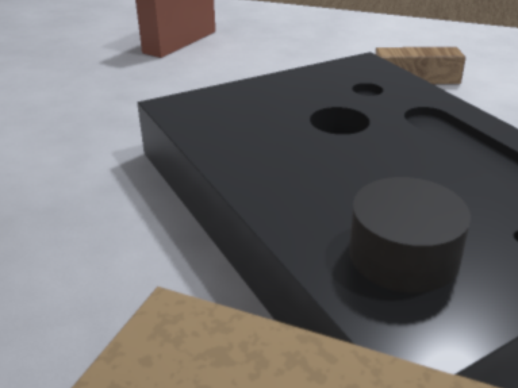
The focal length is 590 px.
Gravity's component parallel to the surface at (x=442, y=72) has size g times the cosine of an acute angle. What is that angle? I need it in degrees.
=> 0
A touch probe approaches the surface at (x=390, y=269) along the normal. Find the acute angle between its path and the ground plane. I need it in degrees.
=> 0
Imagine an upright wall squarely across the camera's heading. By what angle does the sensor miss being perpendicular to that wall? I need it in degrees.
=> 56
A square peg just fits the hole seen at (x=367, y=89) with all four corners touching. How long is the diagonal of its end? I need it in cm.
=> 1.7
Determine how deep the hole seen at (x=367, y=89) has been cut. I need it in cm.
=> 0.5
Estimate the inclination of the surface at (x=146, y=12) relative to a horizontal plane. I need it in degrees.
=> 90
